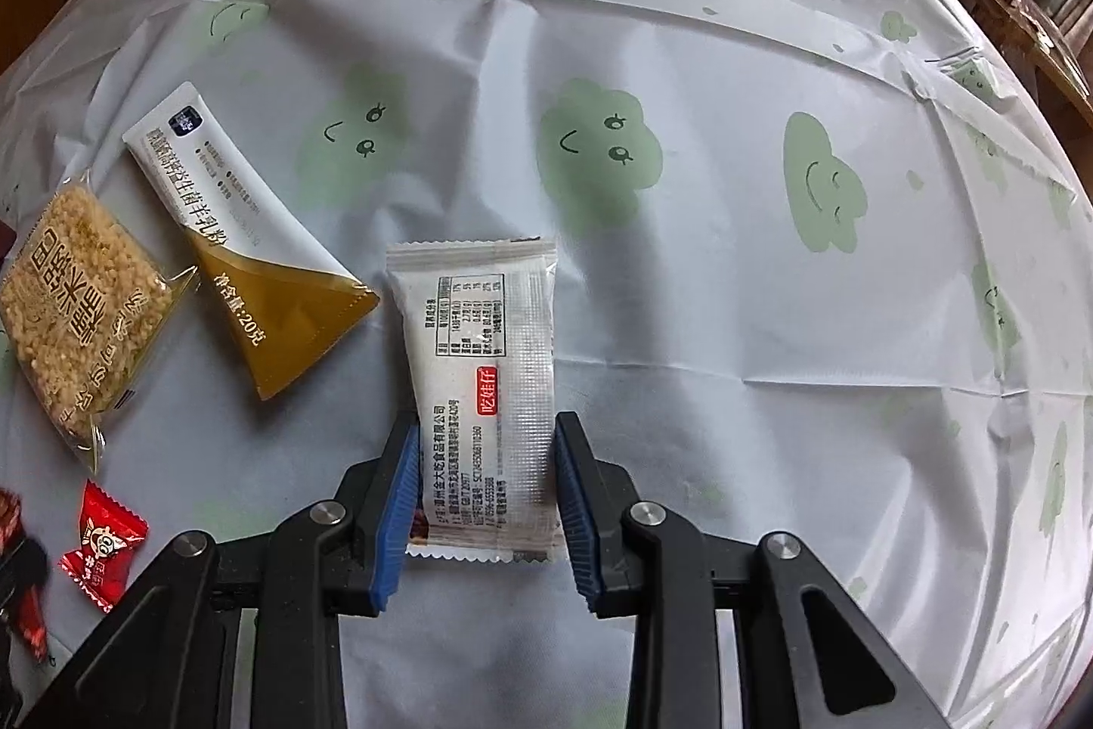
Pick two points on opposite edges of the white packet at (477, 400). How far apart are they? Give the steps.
Physical span ~ 3.5 cm
Edge pixels: (416, 402), (553, 398)
Apparent span = sqrt((553 - 416)**2 + (402 - 398)**2) = 137 px
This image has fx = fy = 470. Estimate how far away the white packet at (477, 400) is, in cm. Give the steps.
Depth = focal length * physical span / apparent span = 470 * 3.5 / 137 = 12.0 cm
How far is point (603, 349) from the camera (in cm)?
12.9
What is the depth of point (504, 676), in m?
0.097
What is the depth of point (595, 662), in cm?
9.7
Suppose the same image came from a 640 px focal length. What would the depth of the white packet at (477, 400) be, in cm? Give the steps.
Depth = focal length * physical span / apparent span = 640 * 3.5 / 137 = 16.4 cm
